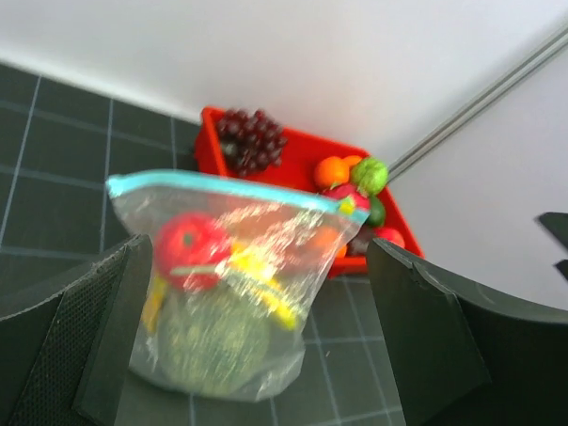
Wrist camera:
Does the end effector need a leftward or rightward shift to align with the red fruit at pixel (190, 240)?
left
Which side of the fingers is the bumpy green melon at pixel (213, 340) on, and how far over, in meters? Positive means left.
0.048
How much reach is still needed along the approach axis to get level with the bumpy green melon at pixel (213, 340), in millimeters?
42
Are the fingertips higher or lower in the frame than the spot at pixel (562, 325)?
higher
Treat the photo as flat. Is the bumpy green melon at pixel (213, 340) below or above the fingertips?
below
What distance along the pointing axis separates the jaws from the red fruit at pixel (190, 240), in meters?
0.114
